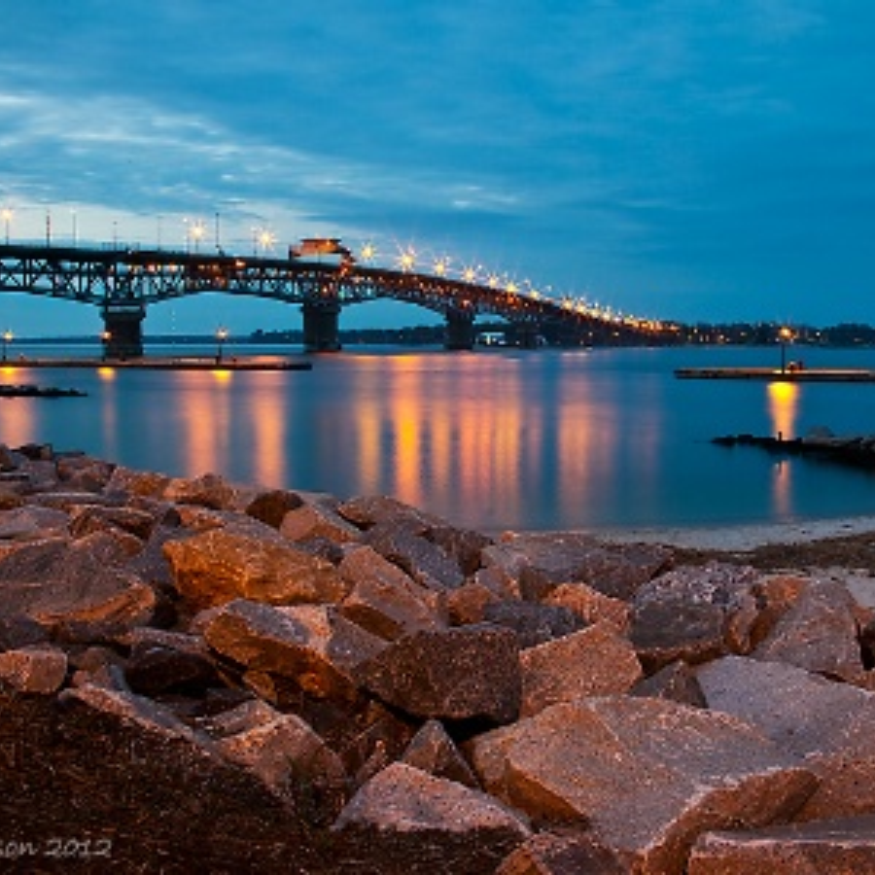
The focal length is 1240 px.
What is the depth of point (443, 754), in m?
4.943
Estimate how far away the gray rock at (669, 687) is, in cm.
576.6
